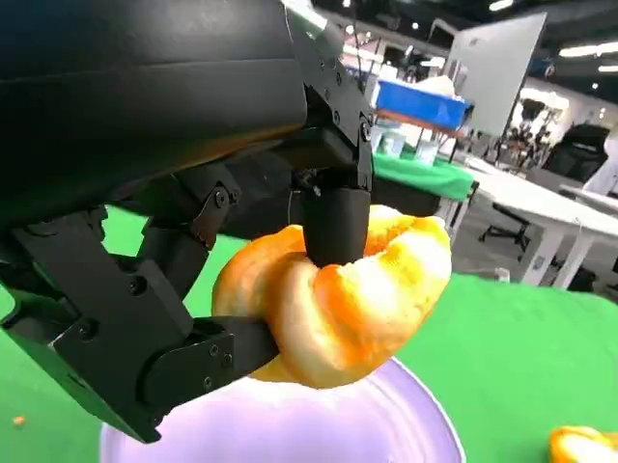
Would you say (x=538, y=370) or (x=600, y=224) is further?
(x=600, y=224)

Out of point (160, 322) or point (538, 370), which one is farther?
point (538, 370)

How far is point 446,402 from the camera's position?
28.4 centimetres

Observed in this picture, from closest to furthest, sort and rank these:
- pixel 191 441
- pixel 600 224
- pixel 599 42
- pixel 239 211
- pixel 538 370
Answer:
pixel 191 441 < pixel 538 370 < pixel 239 211 < pixel 600 224 < pixel 599 42

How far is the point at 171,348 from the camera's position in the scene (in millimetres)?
90

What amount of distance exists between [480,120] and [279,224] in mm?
838

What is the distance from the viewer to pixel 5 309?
10.53 inches

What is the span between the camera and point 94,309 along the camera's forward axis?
0.07 metres

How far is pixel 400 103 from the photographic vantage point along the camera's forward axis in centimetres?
99.0

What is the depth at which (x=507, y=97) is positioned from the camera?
3.977 ft

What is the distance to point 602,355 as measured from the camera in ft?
1.34

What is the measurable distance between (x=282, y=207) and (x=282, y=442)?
2.416 feet

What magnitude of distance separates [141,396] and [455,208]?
98.5cm

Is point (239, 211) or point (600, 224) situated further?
point (600, 224)

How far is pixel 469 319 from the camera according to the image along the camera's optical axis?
417 mm

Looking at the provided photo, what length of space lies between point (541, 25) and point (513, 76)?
0.499 ft

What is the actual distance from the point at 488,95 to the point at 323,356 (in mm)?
1406

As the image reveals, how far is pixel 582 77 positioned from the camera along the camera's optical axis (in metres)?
4.27

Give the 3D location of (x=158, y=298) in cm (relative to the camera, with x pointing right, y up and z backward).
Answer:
(-3.5, -1.5, -8.7)

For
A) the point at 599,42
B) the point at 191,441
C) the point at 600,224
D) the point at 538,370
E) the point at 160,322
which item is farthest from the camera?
the point at 599,42

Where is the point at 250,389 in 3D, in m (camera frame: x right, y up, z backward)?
(-0.042, -0.103, -0.248)

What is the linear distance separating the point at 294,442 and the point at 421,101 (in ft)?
3.04

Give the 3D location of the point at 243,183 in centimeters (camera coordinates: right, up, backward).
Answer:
(-16.6, 11.7, -90.1)
